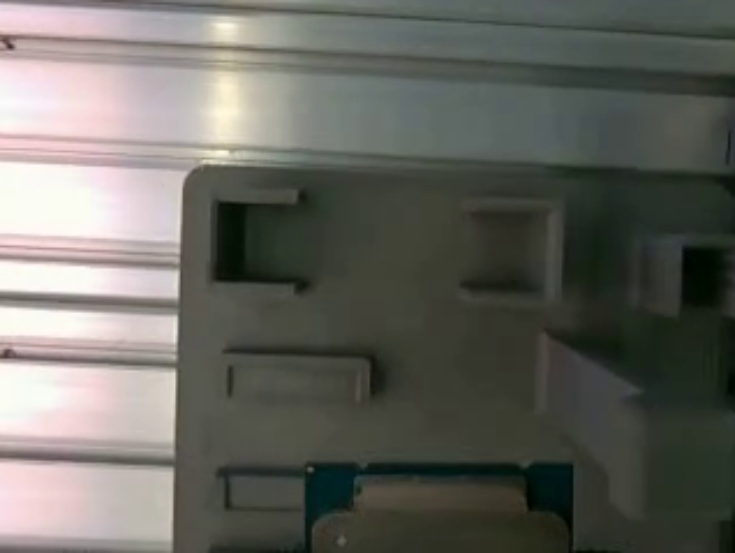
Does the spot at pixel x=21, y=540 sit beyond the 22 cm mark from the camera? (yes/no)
yes
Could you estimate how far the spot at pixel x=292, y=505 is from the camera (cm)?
around 35.3 cm
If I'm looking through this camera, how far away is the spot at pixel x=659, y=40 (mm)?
around 358 mm
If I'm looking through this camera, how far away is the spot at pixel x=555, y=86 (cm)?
around 36.0 cm
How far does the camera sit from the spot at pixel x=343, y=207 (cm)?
around 35.5 cm
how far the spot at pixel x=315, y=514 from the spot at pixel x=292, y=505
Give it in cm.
around 20.7 cm
